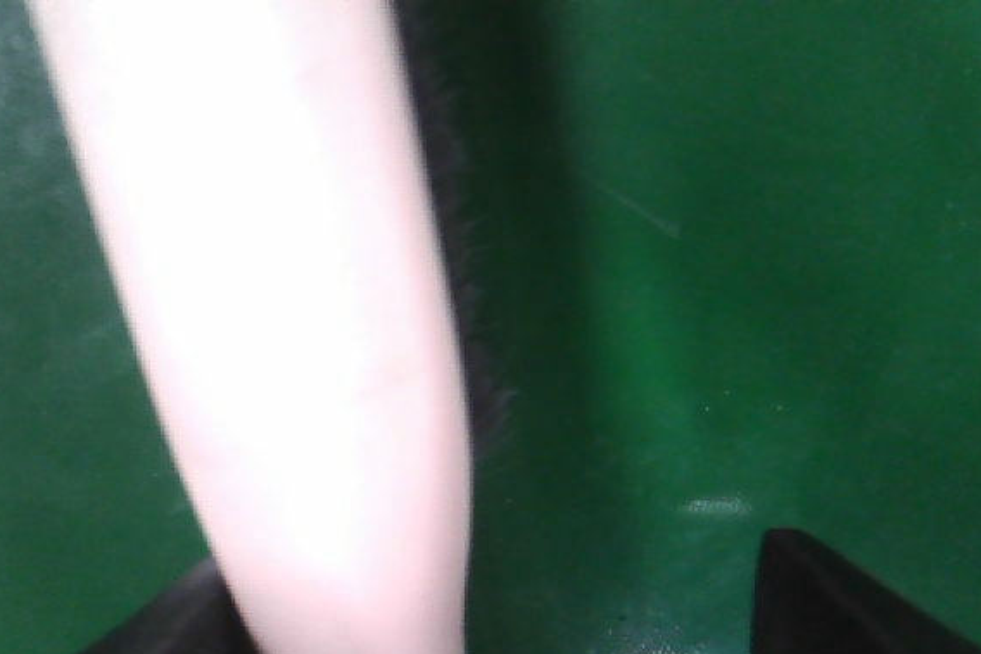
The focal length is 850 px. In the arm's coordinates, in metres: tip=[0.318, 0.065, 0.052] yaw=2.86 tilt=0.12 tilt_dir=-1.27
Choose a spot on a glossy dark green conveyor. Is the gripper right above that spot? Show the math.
Glossy dark green conveyor: pixel (762, 220)
Where the gripper would land: (518, 476)
Offset right in the image ≈ 0.042 m
Offset up in the image ≈ 0.051 m
Image right, in the arm's axes = (cos(yaw), sin(yaw)) = (cos(2.86), sin(2.86)) = (-0.961, 0.278)
Image up, in the arm's axes = (-sin(yaw), cos(yaw)) = (-0.278, -0.961)
Move = offset right · image right + offset up · image up = 0.042 · (-0.961, 0.278) + 0.051 · (-0.278, -0.961) = (-0.055, -0.037) m
New position = tip + move = (0.318, 0.065) + (-0.055, -0.037) = (0.263, 0.028) m
Length of the move = √((-0.055)² + (-0.037)²) = 0.066 m
Lined up (within 0.02 m)? 0.066 ≥ 0.02, so no
